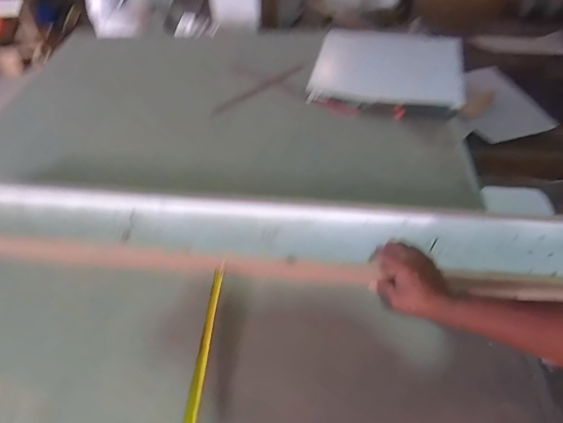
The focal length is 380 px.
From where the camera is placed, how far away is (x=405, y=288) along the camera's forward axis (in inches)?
23.31

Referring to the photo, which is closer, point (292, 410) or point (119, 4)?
point (292, 410)

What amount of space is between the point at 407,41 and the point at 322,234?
36.84 inches

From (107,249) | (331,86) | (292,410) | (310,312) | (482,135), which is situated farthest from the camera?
(482,135)

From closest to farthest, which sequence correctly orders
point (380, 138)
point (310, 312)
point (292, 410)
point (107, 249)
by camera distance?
point (292, 410) → point (310, 312) → point (107, 249) → point (380, 138)

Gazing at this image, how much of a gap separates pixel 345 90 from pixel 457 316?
1.356 meters

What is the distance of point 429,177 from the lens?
0.858 meters

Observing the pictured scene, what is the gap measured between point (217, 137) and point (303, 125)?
0.698ft

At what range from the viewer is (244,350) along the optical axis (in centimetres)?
59.4

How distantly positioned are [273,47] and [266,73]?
0.130 meters

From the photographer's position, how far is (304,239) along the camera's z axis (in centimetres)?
73.6

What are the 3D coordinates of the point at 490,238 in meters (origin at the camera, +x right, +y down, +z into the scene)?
(0.375, 0.048, 0.718)

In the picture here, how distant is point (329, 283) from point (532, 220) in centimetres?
38.2

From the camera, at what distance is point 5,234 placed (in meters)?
0.717

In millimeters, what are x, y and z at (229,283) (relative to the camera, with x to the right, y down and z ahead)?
(-91, 125, 650)

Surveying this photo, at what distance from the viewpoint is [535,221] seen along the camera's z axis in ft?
2.330

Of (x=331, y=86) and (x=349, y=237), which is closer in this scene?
(x=349, y=237)

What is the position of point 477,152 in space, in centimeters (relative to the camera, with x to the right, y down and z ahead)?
(95.7, -28.8, 195.7)

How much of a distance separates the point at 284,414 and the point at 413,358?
21.3cm

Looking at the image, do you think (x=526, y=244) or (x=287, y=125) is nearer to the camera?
(x=526, y=244)

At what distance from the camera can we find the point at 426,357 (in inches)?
23.47

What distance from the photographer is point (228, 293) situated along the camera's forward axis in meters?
0.643

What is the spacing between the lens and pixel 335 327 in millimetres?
625
